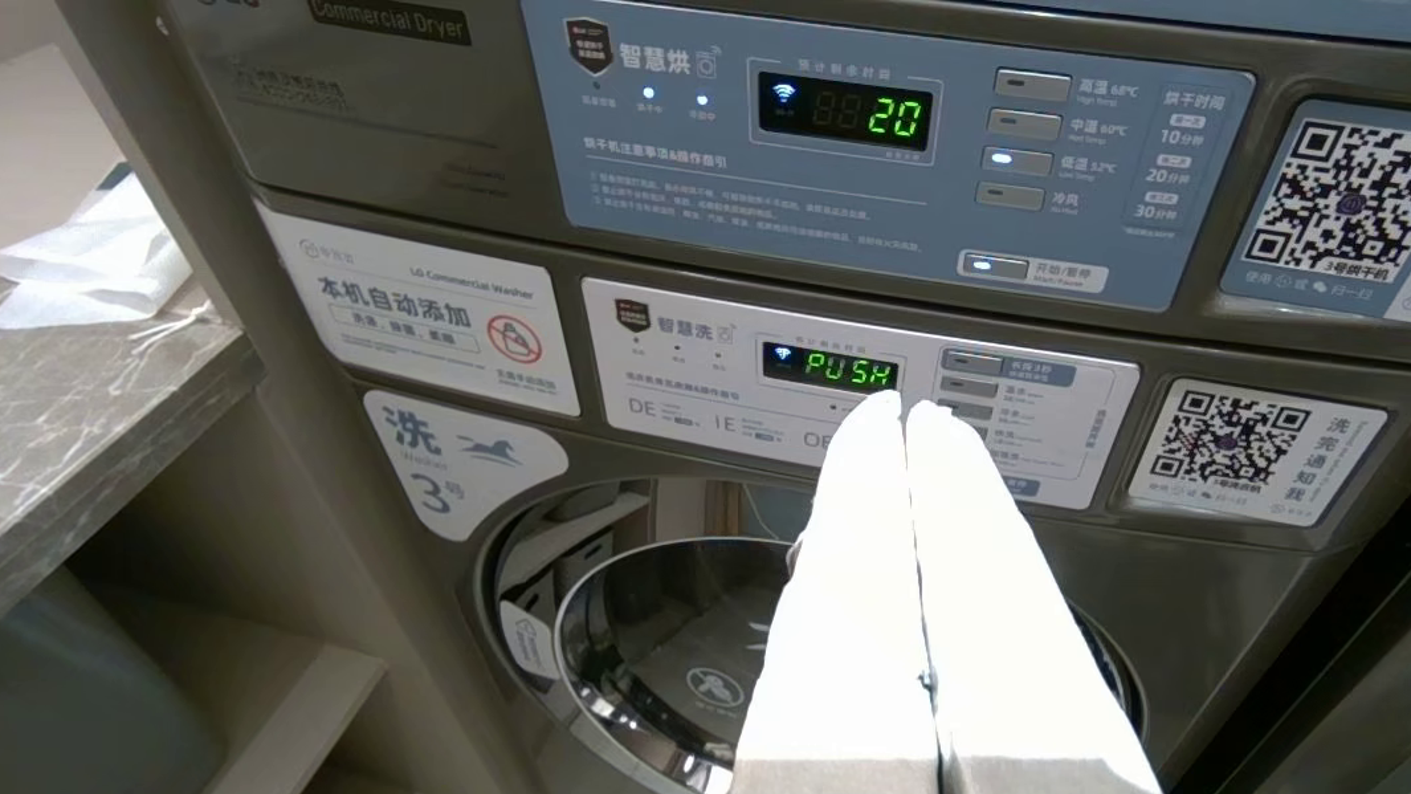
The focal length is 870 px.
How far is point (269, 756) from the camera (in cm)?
82.6
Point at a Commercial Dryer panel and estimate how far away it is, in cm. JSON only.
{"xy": [890, 147], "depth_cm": 34.8}
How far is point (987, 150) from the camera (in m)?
0.34
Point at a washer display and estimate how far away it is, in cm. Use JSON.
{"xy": [828, 367], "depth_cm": 44.0}
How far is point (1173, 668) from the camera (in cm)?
59.0
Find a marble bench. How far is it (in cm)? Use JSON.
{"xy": [66, 423], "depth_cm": 50.7}
